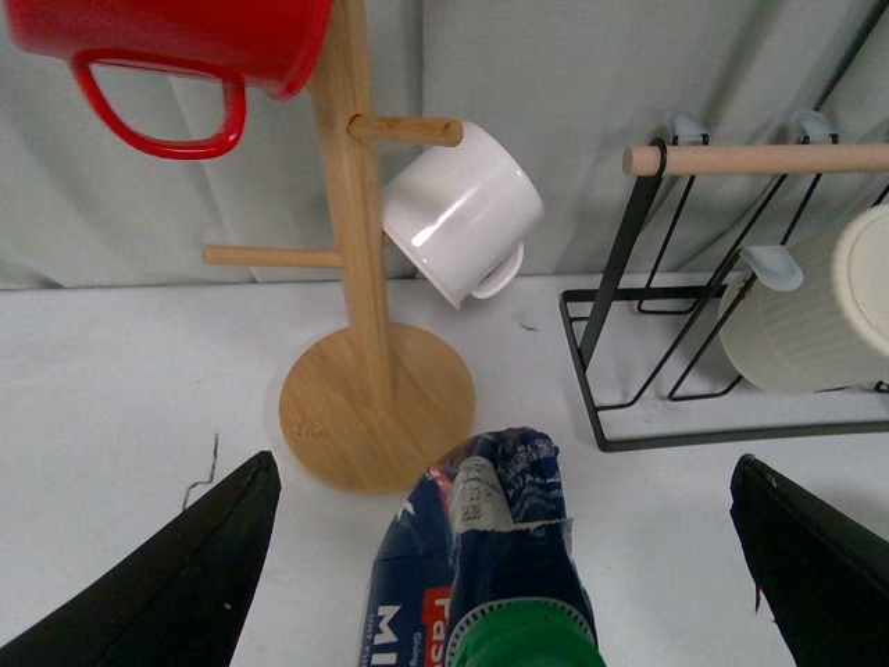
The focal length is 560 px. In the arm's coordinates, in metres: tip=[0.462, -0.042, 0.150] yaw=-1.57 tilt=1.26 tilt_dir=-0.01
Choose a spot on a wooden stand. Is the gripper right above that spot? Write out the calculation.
Wooden stand: pixel (378, 399)
Going straight down, the gripper lands at: (480, 510)
Offset right in the image: about -0.040 m
Offset up in the image: about 0.150 m
Image right, in the arm's axes = (cos(yaw), sin(yaw)) = (cos(-1.57), sin(-1.57)) = (0.001, -1.000)
Image up, in the arm's axes = (-sin(yaw), cos(yaw)) = (1.000, 0.001)
Move = offset right * image right + offset up * image up = -0.040 * (0.001, -1.000) + 0.150 * (1.000, 0.001) = (0.150, 0.040) m
Goal = tip + move = (0.462, -0.042) + (0.150, 0.040) = (0.612, -0.002) m
Distance to move = sqrt(0.150^2 + 0.040^2) = 0.155 m
Lined up (within 0.02 m)? 0.155 >= 0.02, so no
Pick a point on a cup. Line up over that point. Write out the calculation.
Cup: pixel (461, 209)
Going straight down, the gripper lands at: (480, 510)
Offset right in the image: about 0.001 m
Offset up in the image: about 0.161 m
Image right, in the arm's axes = (cos(yaw), sin(yaw)) = (cos(-1.57), sin(-1.57)) = (0.001, -1.000)
Image up, in the arm's axes = (-sin(yaw), cos(yaw)) = (1.000, 0.001)
Move = offset right * image right + offset up * image up = 0.001 * (0.001, -1.000) + 0.161 * (1.000, 0.001) = (0.161, -0.001) m
Goal = tip + move = (0.462, -0.042) + (0.161, -0.001) = (0.623, -0.043) m
Distance to move = sqrt(0.161^2 + (-0.001)^2) = 0.161 m
Lined up before the move (within 0.02 m)? 0.161 >= 0.02, so no
